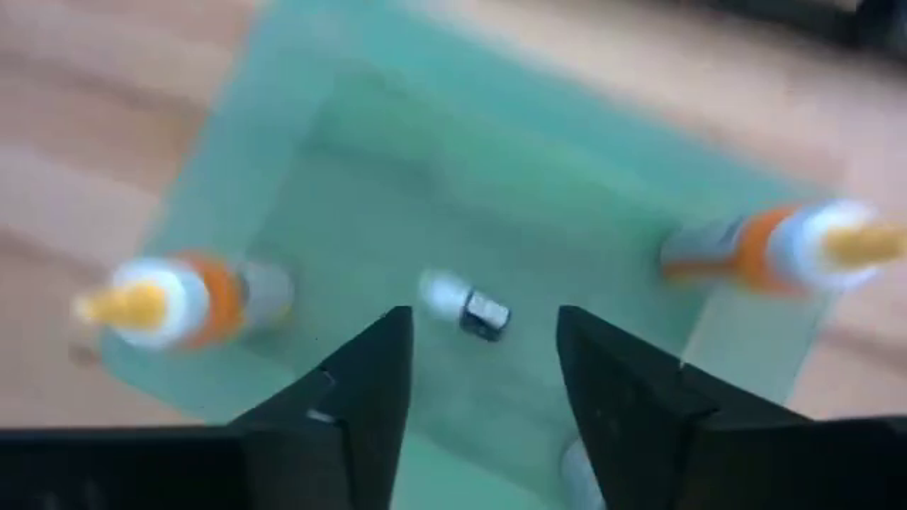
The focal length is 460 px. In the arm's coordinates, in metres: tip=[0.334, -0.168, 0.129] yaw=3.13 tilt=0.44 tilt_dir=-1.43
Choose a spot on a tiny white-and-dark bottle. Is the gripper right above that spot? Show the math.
Tiny white-and-dark bottle: at (468, 303)
Going straight down, the gripper lands at: (491, 308)
Error right in the picture ≈ -0.012 m
Error up in the picture ≈ 0.003 m
Picture right, in the arm's axes = (cos(yaw), sin(yaw)) = (cos(3.13), sin(3.13)) = (-1.000, 0.012)
Picture up, in the arm's axes = (-sin(yaw), cos(yaw)) = (-0.012, -1.000)
Move = error right * picture right + error up * picture up = -0.012 * (-1.000, 0.012) + 0.003 * (-0.012, -1.000) = (0.012, -0.003) m
Goal = tip + move = (0.334, -0.168) + (0.012, -0.003) = (0.346, -0.171) m
Distance to move = sqrt(0.012^2 + (-0.003)^2) = 0.012 m
Lined up (within 0.02 m)? 0.012 < 0.02, so yes
